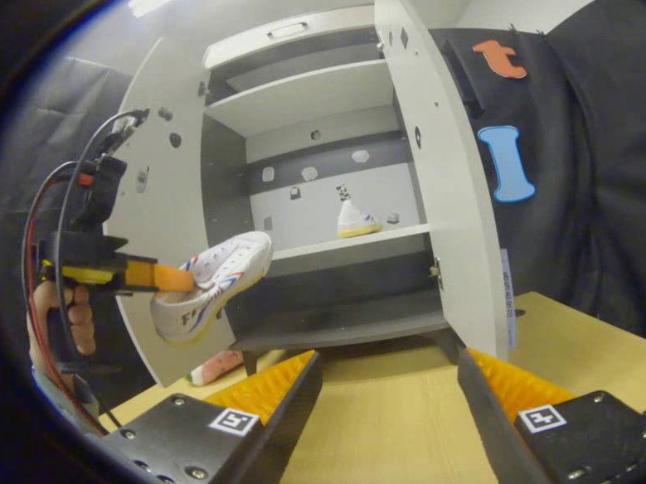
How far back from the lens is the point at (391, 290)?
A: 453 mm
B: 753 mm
B
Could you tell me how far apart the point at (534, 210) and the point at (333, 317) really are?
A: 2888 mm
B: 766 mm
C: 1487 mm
B
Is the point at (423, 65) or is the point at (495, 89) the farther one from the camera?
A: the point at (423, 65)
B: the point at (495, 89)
B
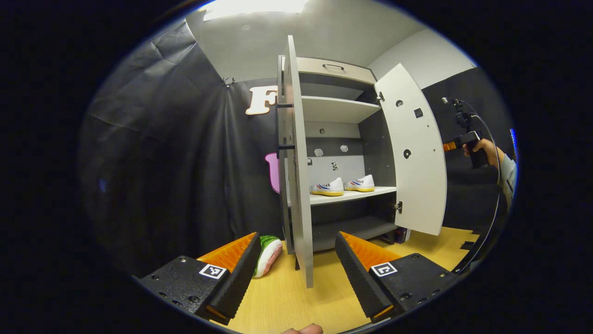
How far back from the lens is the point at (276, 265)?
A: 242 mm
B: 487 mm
B
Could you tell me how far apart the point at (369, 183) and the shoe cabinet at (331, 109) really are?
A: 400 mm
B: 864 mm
A
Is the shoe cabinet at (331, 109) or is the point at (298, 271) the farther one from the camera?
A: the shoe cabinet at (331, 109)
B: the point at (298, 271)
A
